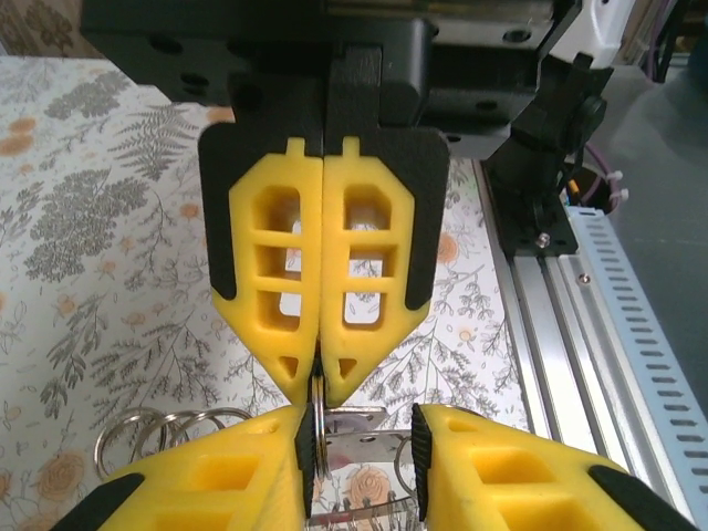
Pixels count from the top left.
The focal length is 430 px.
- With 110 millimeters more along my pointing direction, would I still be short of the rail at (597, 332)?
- Yes.
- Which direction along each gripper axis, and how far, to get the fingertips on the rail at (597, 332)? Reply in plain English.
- Go 196 millimeters right, 132 millimeters down and 226 millimeters forward.
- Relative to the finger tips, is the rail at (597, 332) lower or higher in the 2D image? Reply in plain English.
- In the 2D image, the rail at (597, 332) appears higher than the finger tips.
